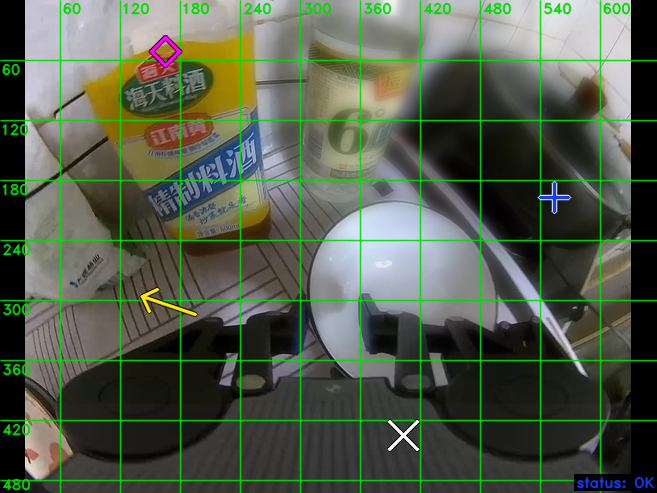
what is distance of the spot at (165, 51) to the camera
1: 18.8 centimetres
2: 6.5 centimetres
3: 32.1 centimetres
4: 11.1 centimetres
2: 6.5 centimetres
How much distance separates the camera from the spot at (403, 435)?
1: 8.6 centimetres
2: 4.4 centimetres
2: 4.4 centimetres
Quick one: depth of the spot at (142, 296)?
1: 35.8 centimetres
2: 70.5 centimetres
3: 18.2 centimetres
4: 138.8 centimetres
3: 18.2 centimetres
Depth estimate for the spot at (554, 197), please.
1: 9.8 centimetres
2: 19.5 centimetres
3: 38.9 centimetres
2: 19.5 centimetres
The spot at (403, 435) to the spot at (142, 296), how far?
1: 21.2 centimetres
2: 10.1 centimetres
1: 21.2 centimetres
